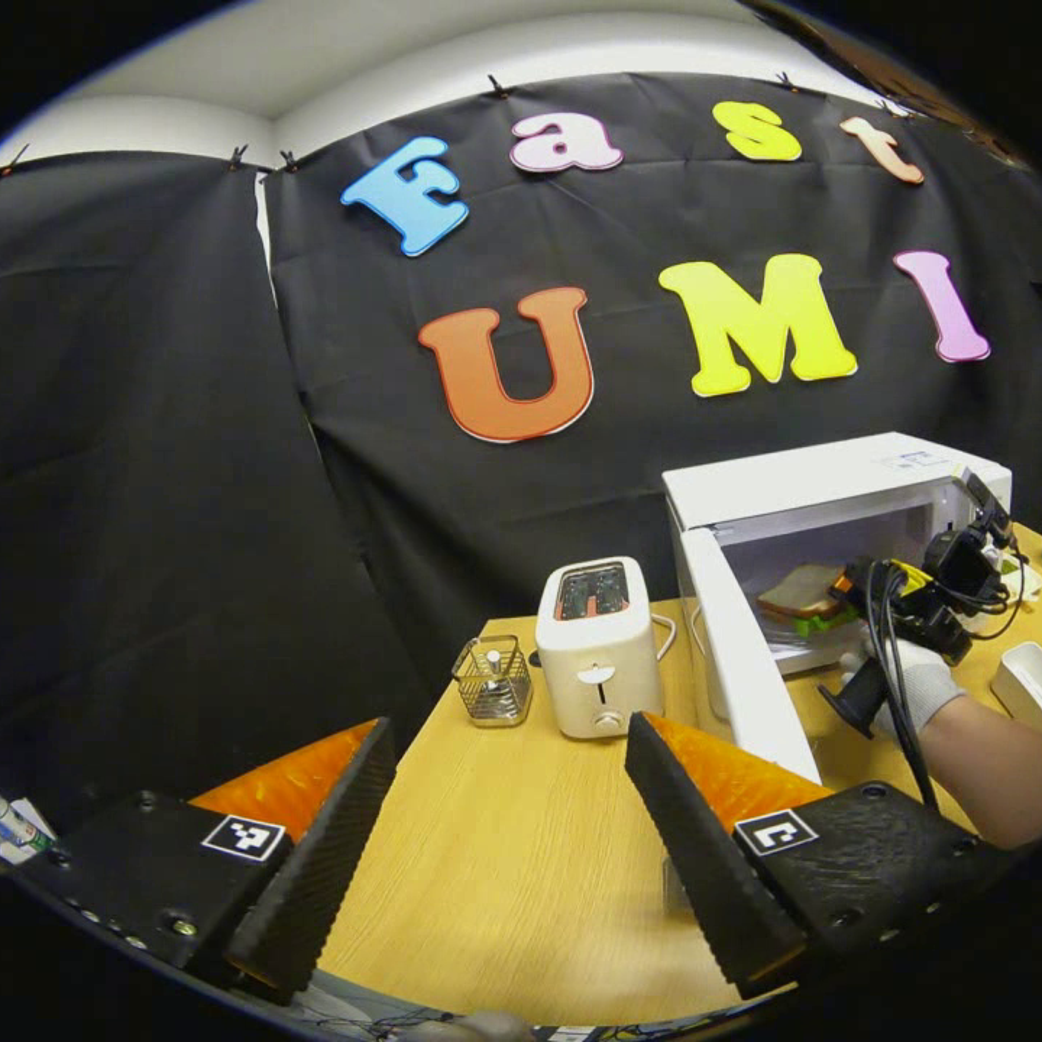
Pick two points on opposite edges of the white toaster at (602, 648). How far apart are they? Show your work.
Physical span: about 10.9 cm
Edges: (540, 657), (653, 641)
Apparent span = sqrt((653 - 540)^2 + (657 - 641)^2) = 114 px
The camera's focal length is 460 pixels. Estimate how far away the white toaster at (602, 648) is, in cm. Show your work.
Distance = focal length * physical span / apparent span = 460 * 10.9 / 114 = 44.0 cm
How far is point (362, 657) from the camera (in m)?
0.80
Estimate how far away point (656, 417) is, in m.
0.74
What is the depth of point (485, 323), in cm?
72.9
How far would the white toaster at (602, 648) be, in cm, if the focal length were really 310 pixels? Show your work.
Distance = focal length * physical span / apparent span = 310 * 10.9 / 114 = 29.6 cm
